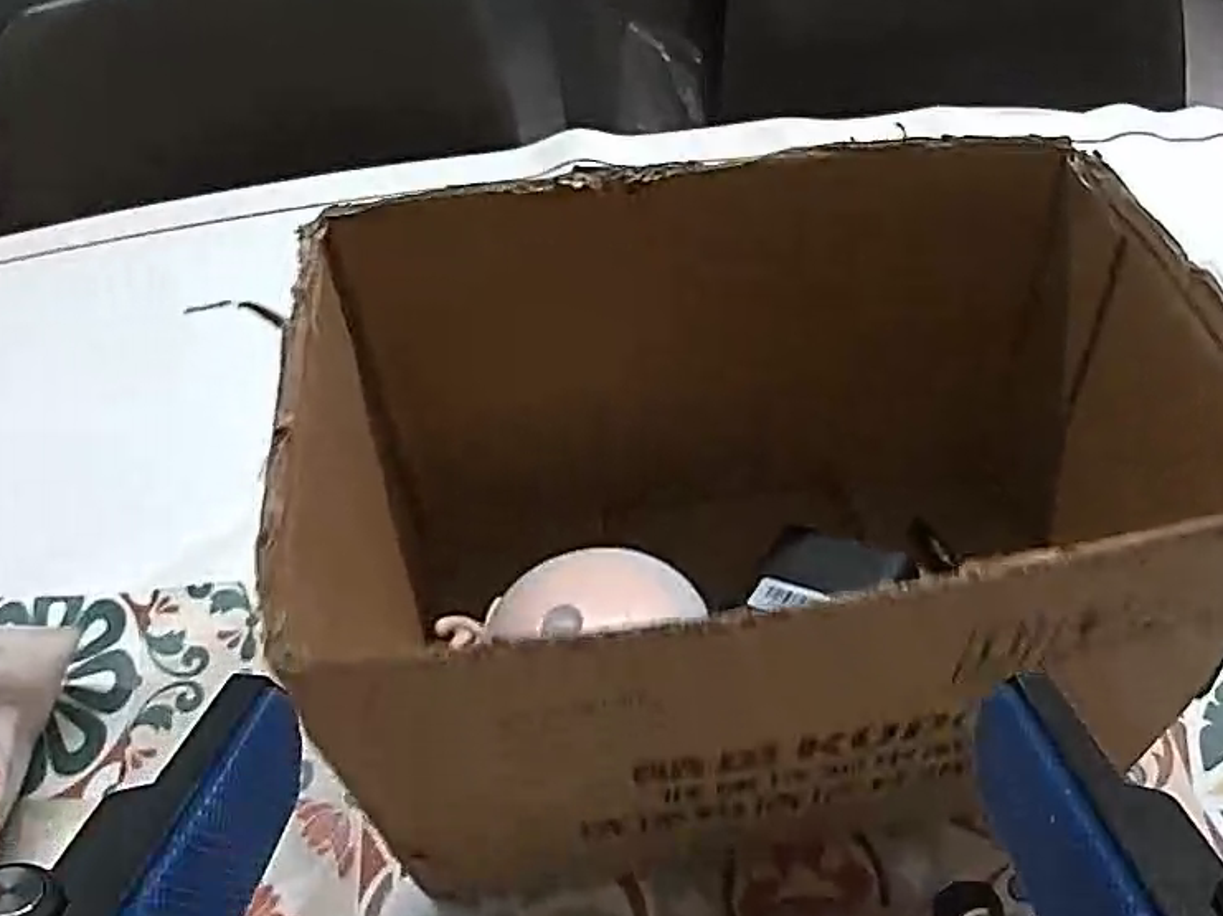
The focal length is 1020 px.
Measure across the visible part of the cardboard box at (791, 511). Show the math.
Physical span ≈ 18.6 cm
Edge pixels: (751, 161), (828, 830)
Span in the image = √((828 - 751)² + (830 - 161)²) = 673 px
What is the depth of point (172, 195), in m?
0.62
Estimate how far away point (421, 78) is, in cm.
60.4
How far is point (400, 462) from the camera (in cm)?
33.8
